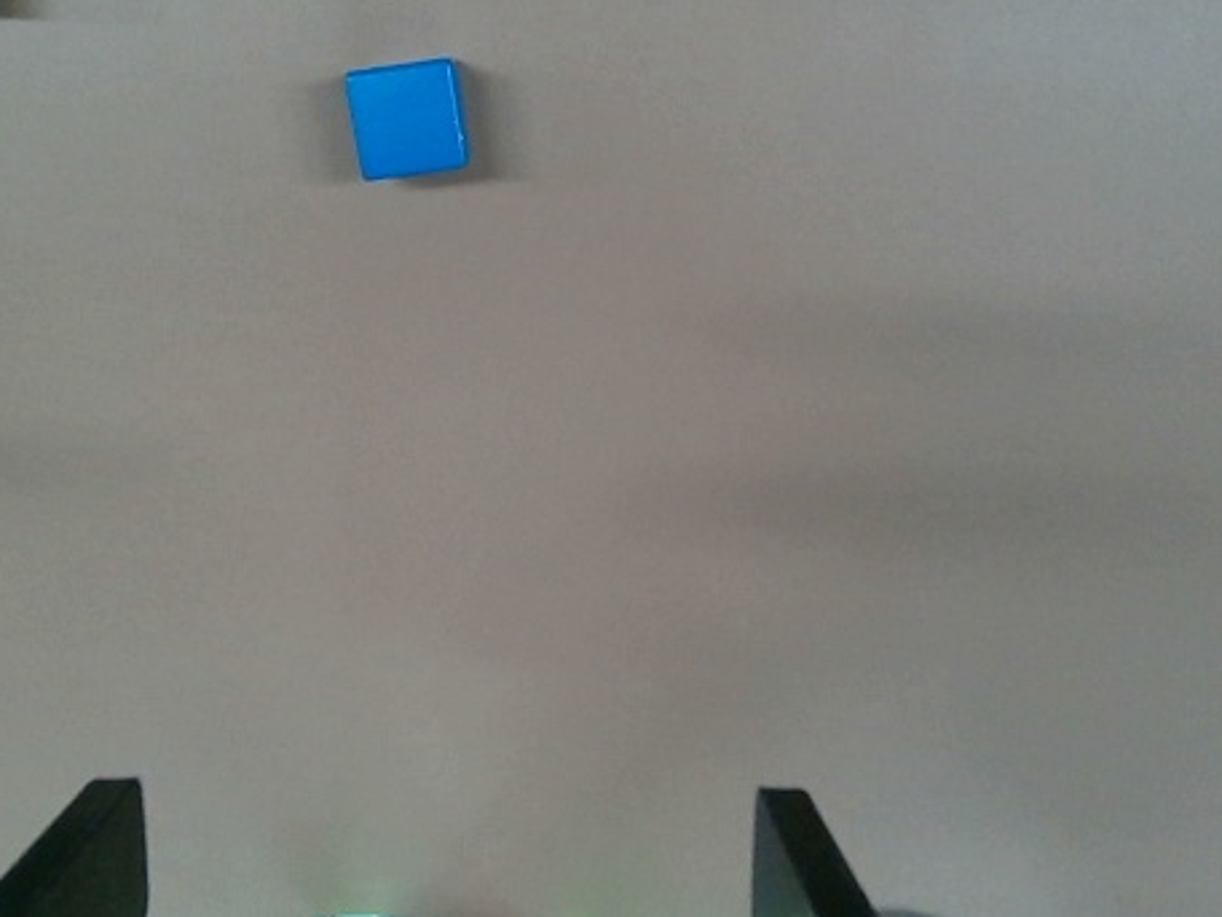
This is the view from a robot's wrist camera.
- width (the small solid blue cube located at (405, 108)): 5.1 cm
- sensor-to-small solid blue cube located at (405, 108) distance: 47.7 cm
